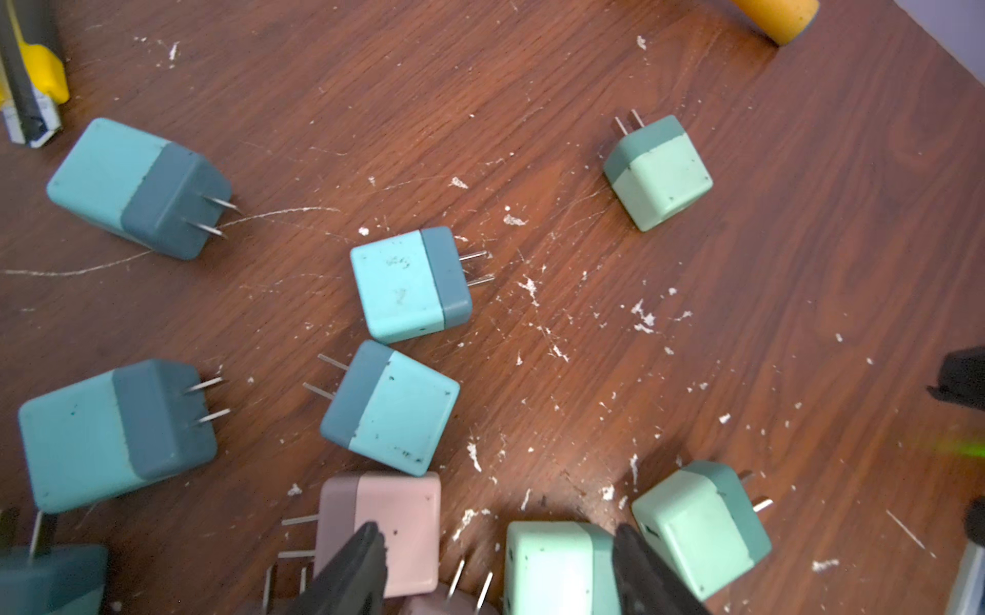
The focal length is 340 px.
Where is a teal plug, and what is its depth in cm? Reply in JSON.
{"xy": [391, 404], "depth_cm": 13.8}
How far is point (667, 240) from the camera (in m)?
0.21
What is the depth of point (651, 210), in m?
0.19
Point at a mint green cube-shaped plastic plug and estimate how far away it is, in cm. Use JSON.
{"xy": [658, 176], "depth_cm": 18.3}
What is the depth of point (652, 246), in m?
0.20
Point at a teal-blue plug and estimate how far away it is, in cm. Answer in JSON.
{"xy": [145, 188], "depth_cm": 13.9}
